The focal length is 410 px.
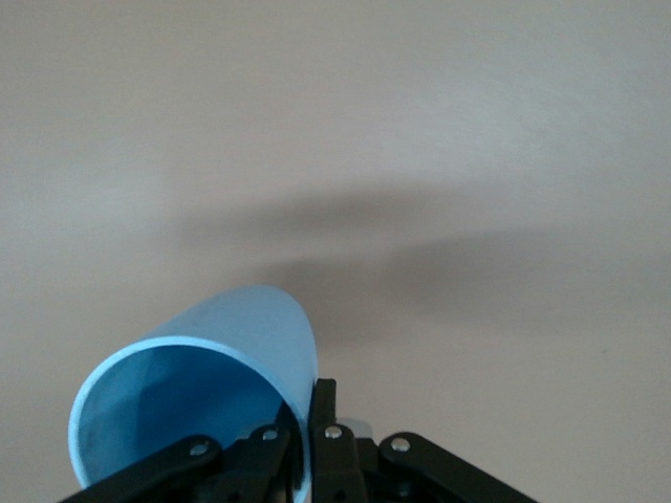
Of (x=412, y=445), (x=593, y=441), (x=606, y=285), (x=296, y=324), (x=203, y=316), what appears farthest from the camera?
(x=593, y=441)

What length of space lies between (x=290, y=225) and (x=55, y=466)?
361 mm

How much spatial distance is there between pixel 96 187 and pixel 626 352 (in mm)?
426

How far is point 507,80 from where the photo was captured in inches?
10.33

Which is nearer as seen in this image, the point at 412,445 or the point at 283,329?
the point at 412,445

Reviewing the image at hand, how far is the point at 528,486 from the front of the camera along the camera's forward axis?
32.0 centimetres

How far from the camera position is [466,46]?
0.263m

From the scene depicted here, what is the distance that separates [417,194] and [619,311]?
0.532 feet

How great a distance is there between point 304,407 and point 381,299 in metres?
0.181

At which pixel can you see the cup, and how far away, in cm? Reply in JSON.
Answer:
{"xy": [204, 381], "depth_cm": 19.4}

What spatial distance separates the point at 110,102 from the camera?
316 mm

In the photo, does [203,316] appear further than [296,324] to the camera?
No

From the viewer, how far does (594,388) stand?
0.294m

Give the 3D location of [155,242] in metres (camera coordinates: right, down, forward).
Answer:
(-0.151, -0.009, 0.335)

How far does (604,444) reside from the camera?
30.2cm

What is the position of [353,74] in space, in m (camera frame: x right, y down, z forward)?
(0.011, -0.123, 0.279)

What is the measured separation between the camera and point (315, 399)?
0.474 feet

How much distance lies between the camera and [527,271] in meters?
0.285
